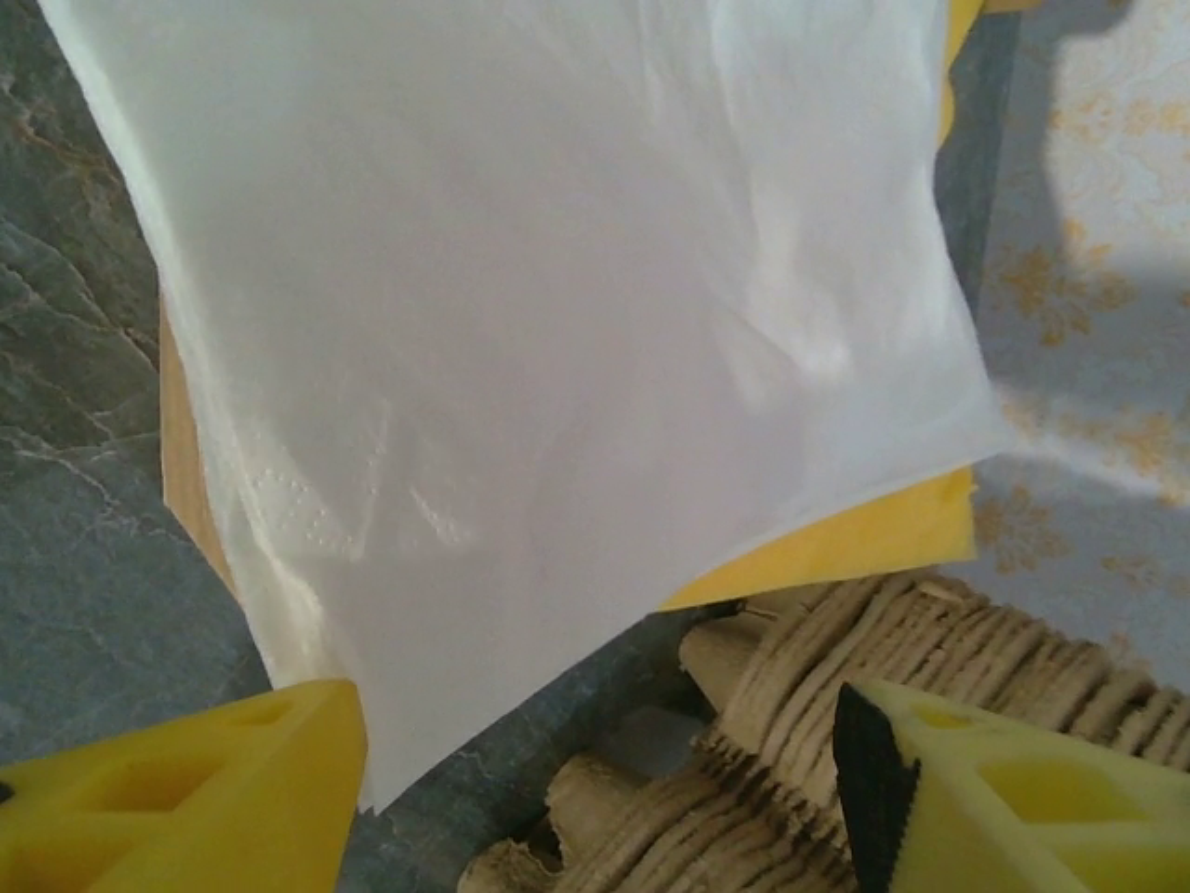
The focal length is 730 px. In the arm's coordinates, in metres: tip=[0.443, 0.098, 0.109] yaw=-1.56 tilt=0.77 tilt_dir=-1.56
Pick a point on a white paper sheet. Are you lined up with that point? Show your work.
White paper sheet: at (564, 298)
Going straight down, the gripper lands at: (492, 638)
Error right in the picture ≈ 0.031 m
Error up in the picture ≈ 0.042 m
Picture right, in the arm's axes = (cos(yaw), sin(yaw)) = (cos(-1.56), sin(-1.56)) = (0.011, -1.000)
Picture up, in the arm's axes = (-sin(yaw), cos(yaw)) = (1.000, 0.011)
Move = error right · picture right + error up · picture up = 0.031 · (0.011, -1.000) + 0.042 · (1.000, 0.011) = (0.042, -0.031) m
New position = tip + move = (0.443, 0.098) + (0.042, -0.031) = (0.485, 0.067) m
Length of the move = √(0.042² + (-0.031)²) = 0.052 m
Lined up (within 0.02 m)? 0.052 ≥ 0.02, so no
